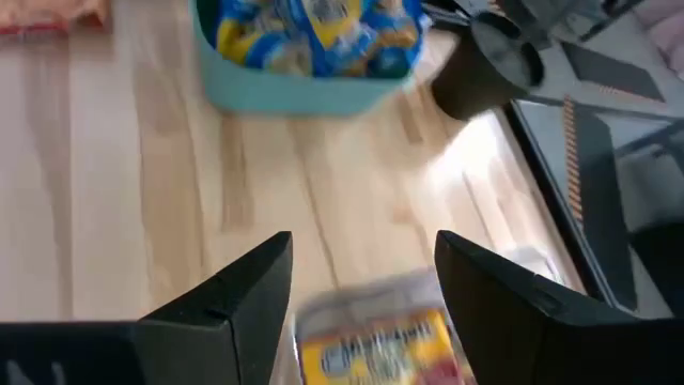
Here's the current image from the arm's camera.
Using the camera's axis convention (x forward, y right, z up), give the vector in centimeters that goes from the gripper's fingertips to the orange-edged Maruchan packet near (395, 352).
[14.6, 3.0, -10.0]

